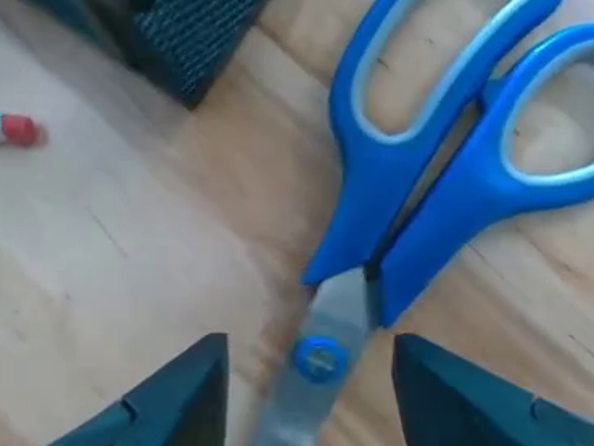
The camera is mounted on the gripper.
1. Suppose the blue-handled scissors at <482, 177> is pushed on its left side, camera view. Does it slide toward the pivot screw at <317, 358>?
No
2. If the blue-handled scissors at <482, 177> and the pivot screw at <317, 358> were swept rightward together in the camera's view, which of the blue-handled scissors at <482, 177> or the pivot screw at <317, 358> would be at the back, liable to be bumped from behind?
The pivot screw
